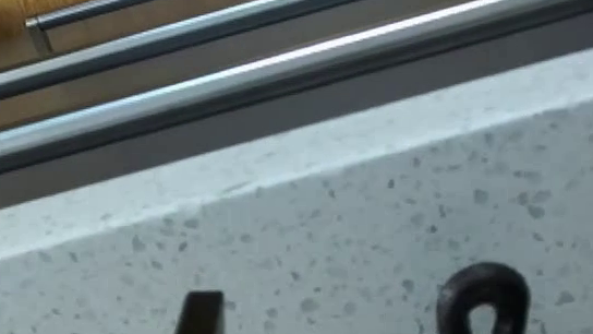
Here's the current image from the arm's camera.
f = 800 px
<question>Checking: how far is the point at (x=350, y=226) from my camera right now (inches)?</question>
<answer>7.7 inches</answer>
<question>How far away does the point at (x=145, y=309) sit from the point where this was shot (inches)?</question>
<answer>7.8 inches</answer>
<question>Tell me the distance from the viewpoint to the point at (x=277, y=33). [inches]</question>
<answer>17.7 inches</answer>
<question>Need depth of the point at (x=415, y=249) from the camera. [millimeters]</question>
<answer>199 millimeters</answer>
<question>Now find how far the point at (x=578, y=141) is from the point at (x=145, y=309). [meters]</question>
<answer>0.114 meters</answer>
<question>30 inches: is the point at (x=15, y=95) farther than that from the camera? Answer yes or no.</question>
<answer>no</answer>
